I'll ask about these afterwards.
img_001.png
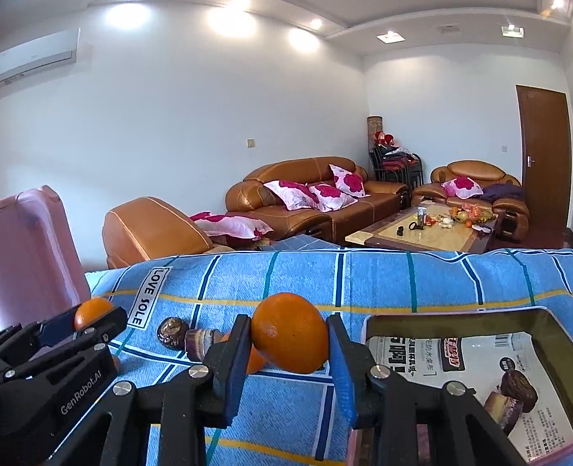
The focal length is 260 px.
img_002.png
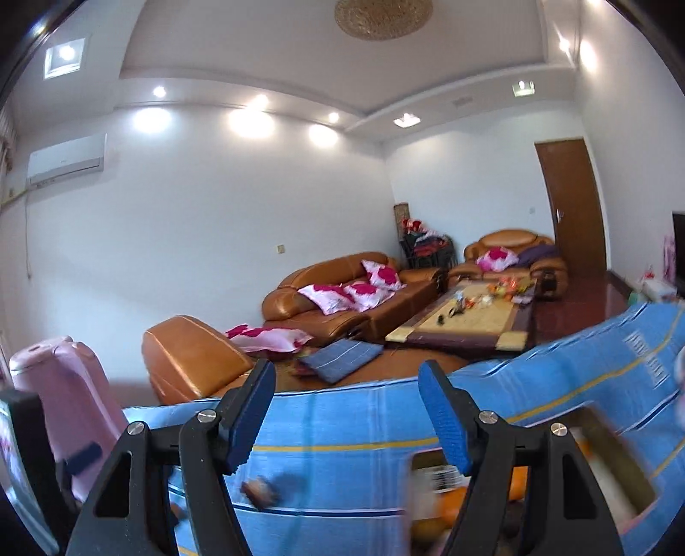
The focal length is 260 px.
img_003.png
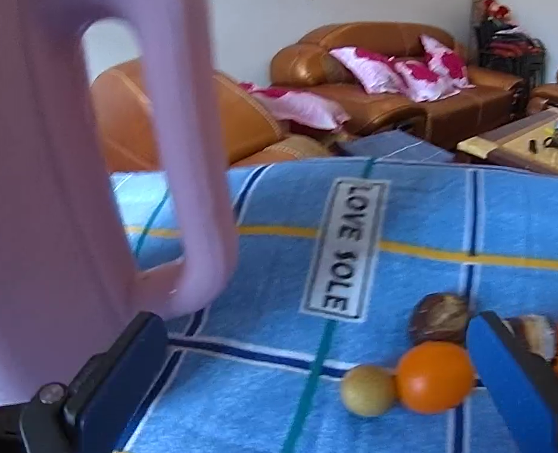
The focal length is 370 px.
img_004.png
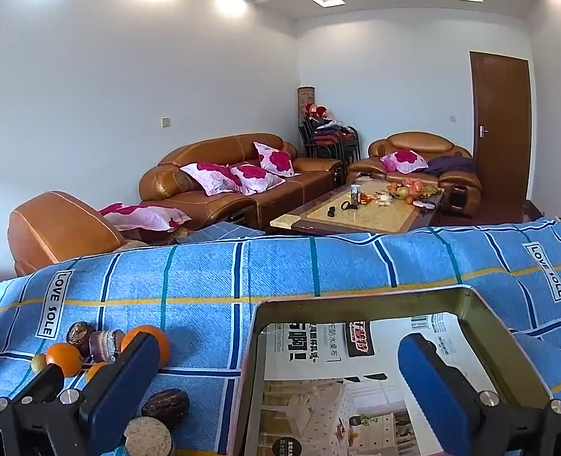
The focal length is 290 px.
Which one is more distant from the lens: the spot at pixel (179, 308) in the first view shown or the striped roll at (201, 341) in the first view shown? spot at pixel (179, 308) in the first view shown
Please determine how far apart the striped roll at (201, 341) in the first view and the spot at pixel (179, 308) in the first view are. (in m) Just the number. 0.08
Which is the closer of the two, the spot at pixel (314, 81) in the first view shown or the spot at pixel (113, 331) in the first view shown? spot at pixel (113, 331) in the first view shown
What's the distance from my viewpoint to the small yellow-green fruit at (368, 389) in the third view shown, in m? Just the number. 0.15
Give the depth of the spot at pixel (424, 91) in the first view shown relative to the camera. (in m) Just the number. 3.27
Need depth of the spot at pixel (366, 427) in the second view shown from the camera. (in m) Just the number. 0.26
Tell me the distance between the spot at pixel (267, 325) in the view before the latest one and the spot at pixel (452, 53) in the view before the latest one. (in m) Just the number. 3.10
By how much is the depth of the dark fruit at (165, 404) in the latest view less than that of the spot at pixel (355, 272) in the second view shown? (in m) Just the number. 2.88
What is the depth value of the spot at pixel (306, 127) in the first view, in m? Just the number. 3.11
